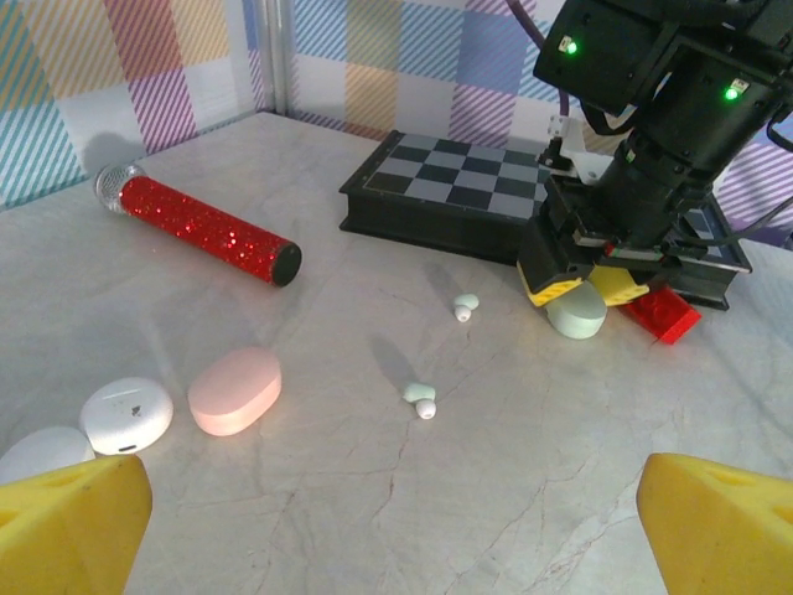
For a 8 cm opening, is the pink charging case located at <232, 393> narrow enough?
[A] Yes
[B] No
A
